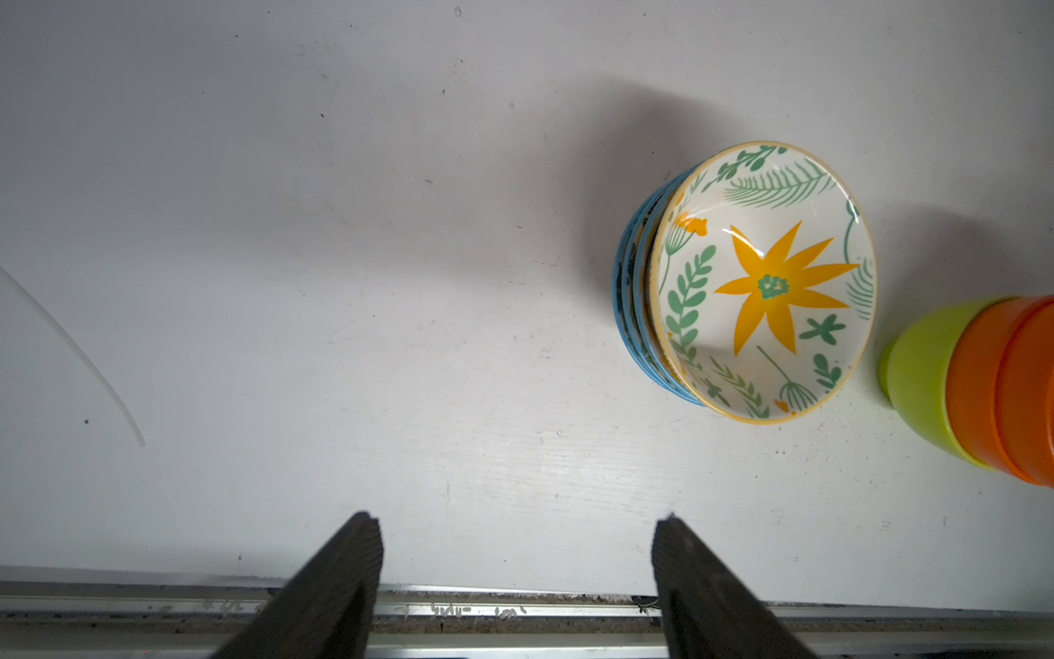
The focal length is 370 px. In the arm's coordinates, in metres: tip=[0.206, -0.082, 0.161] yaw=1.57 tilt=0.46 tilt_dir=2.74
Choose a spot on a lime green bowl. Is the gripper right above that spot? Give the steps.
Lime green bowl: pixel (918, 371)
Spot straight below the gripper: (477, 394)
Error right in the picture ≈ 0.304 m
Error up in the picture ≈ 0.009 m
Picture right, in the arm's axes = (cos(yaw), sin(yaw)) = (cos(1.57), sin(1.57)) = (0.001, 1.000)
Picture up, in the arm's axes = (-sin(yaw), cos(yaw)) = (-1.000, 0.001)
Move = error right * picture right + error up * picture up = 0.304 * (0.001, 1.000) + 0.009 * (-1.000, 0.001) = (-0.009, 0.304) m
Goal = tip + move = (0.206, -0.082) + (-0.009, 0.304) = (0.197, 0.222) m
Length of the move = sqrt((-0.009)^2 + 0.304^2) = 0.304 m
Lined up (within 0.02 m)? 0.304 >= 0.02, so no
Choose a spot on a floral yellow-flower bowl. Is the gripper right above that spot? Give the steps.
Floral yellow-flower bowl: pixel (764, 279)
Spot straight below the gripper: (477, 394)
Error right in the picture ≈ 0.163 m
Error up in the picture ≈ 0.067 m
Picture right, in the arm's axes = (cos(yaw), sin(yaw)) = (cos(1.57), sin(1.57)) = (0.001, 1.000)
Picture up, in the arm's axes = (-sin(yaw), cos(yaw)) = (-1.000, 0.001)
Move = error right * picture right + error up * picture up = 0.163 * (0.001, 1.000) + 0.067 * (-1.000, 0.001) = (-0.067, 0.163) m
Goal = tip + move = (0.206, -0.082) + (-0.067, 0.163) = (0.139, 0.081) m
Length of the move = sqrt((-0.067)^2 + 0.163^2) = 0.176 m
Lined up (within 0.02 m)? 0.176 >= 0.02, so no
